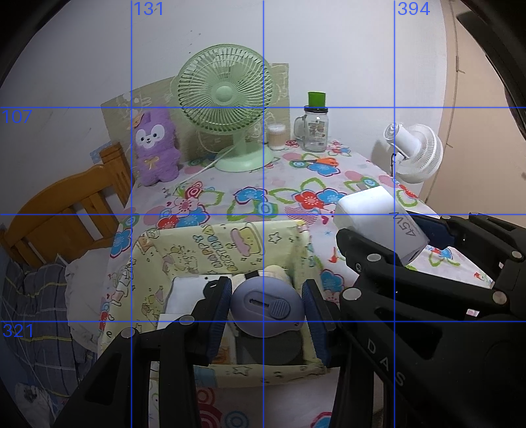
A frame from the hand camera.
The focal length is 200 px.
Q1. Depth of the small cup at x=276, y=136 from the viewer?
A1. about 57.1 centimetres

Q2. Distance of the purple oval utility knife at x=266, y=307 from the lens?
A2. about 10.8 centimetres

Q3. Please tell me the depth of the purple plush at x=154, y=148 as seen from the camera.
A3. about 44.3 centimetres

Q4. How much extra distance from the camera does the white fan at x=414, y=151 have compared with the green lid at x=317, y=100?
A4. about 15.7 centimetres

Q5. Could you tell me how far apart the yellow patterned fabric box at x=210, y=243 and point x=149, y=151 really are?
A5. about 39.8 centimetres

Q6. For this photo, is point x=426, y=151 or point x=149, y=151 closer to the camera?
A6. point x=149, y=151

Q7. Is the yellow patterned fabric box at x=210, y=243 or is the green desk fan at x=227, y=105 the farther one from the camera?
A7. the green desk fan

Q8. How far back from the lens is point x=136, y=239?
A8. about 34.8 centimetres

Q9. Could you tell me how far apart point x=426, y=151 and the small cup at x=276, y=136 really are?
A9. about 61.7 centimetres

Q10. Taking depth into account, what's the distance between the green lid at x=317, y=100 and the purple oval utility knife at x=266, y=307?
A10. about 56.2 centimetres

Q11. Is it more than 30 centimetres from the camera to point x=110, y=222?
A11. yes

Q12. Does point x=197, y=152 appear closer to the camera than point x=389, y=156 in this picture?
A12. yes

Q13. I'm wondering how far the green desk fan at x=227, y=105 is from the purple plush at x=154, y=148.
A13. about 23.7 centimetres

